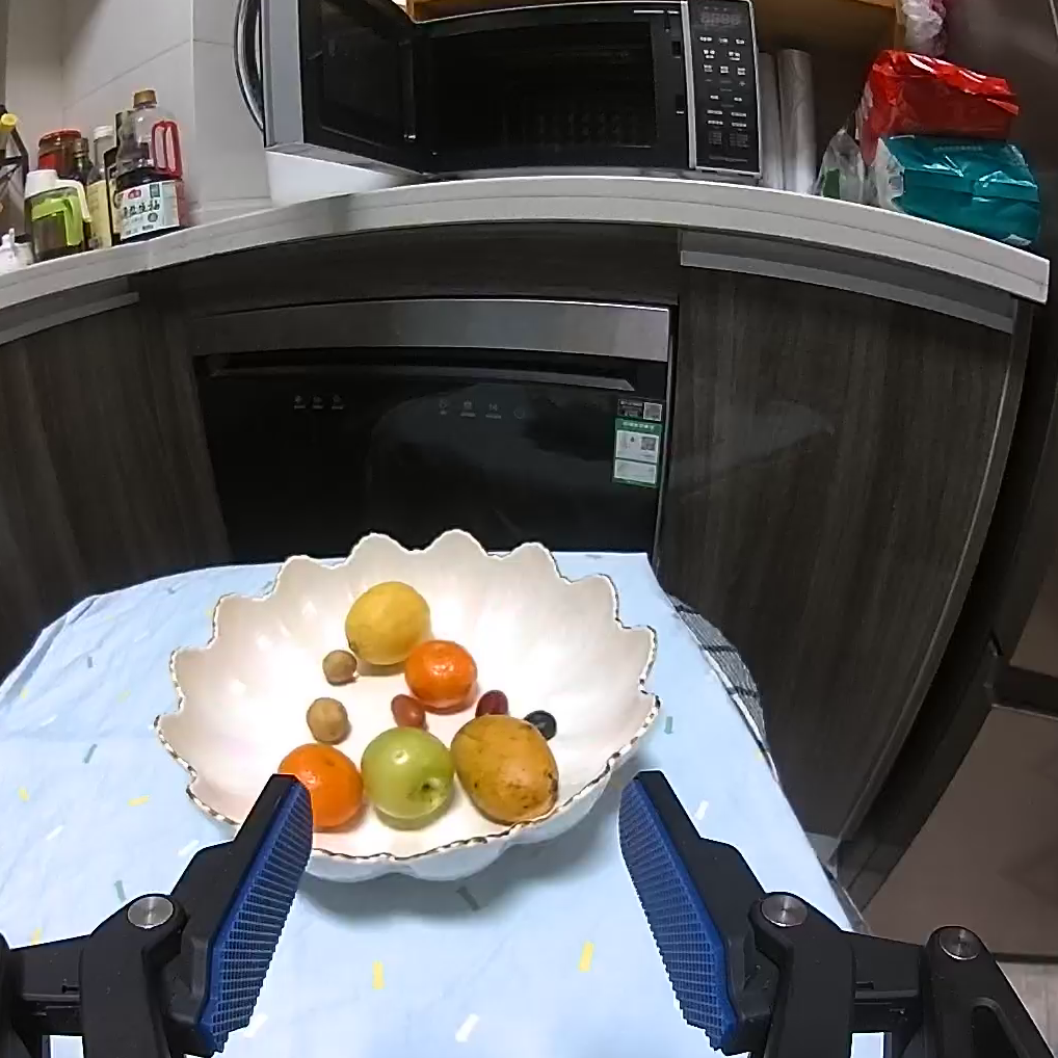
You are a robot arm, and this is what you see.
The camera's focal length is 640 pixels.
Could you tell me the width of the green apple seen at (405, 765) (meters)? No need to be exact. 0.05 m
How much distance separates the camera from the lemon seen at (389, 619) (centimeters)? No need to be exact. 41 cm
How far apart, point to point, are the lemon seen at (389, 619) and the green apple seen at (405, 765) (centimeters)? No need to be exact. 13 cm
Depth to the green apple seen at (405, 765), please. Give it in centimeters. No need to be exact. 31 cm
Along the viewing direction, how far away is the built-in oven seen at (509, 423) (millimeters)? 607 mm
